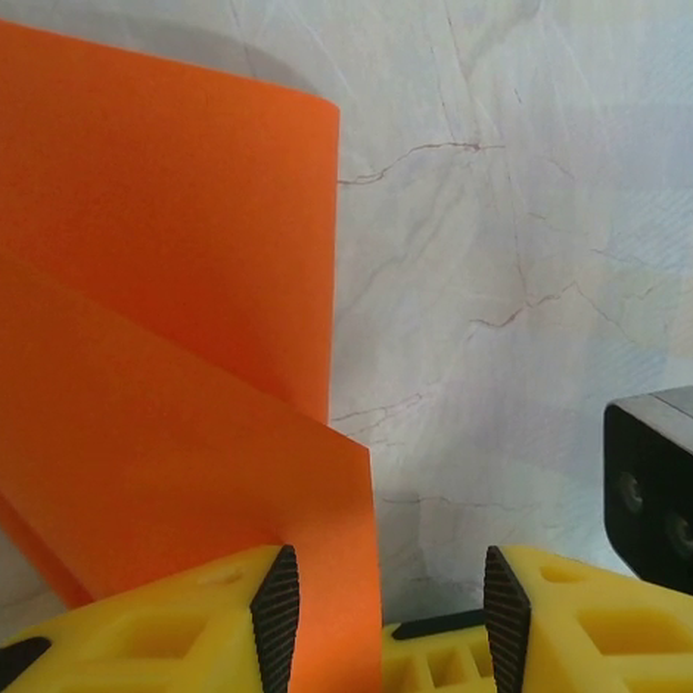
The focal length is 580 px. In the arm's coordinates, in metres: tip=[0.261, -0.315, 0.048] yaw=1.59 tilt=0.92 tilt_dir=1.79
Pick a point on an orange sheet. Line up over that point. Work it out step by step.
Orange sheet: at (168, 162)
Where the gripper would land: (339, 549)
Error right in the picture ≈ -0.017 m
Error up in the picture ≈ 0.063 m
Picture right, in the arm's axes = (cos(yaw), sin(yaw)) = (cos(1.59), sin(1.59)) = (-0.019, 1.000)
Picture up, in the arm's axes = (-sin(yaw), cos(yaw)) = (-1.000, -0.019)
Move = error right × picture right + error up × picture up = -0.017 × (-0.019, 1.000) + 0.063 × (-1.000, -0.019) = (-0.063, -0.018) m
Goal = tip + move = (0.261, -0.315) + (-0.063, -0.018) = (0.198, -0.333) m
Length of the move = √((-0.063)² + (-0.018)²) = 0.066 m
Already lined up (within 0.02 m)? 0.066 ≥ 0.02, so no
